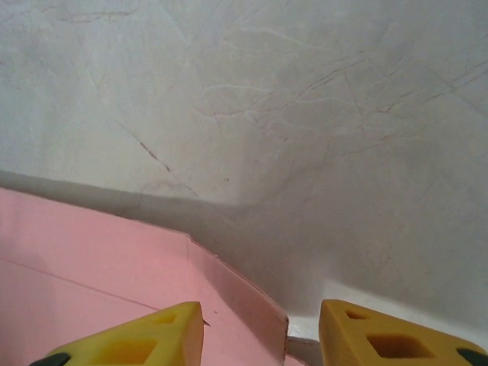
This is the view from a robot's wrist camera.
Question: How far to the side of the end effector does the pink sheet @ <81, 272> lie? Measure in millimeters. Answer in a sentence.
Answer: I need to move sideways to line up with the pink sheet @ <81, 272>, and the move is 81 mm left.

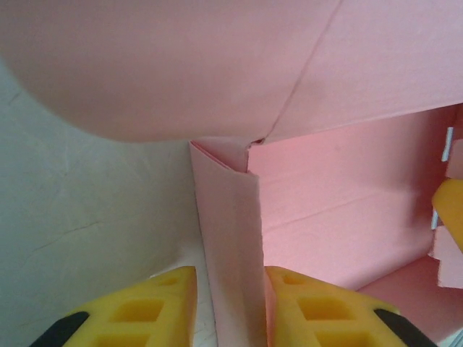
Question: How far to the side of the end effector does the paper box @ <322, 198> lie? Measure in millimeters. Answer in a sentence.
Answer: I need to move sideways to line up with the paper box @ <322, 198>, and the move is 42 mm right.

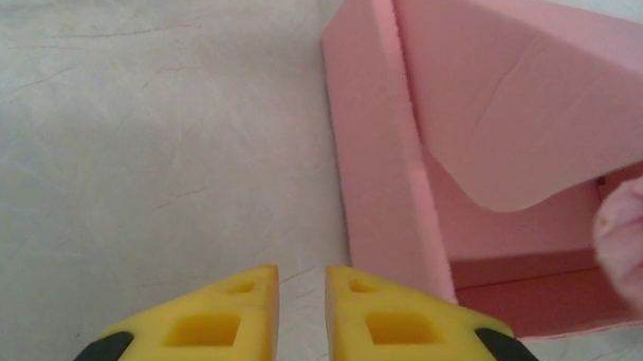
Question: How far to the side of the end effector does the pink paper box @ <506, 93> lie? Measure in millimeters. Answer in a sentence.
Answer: I need to move sideways to line up with the pink paper box @ <506, 93>, and the move is 46 mm right.

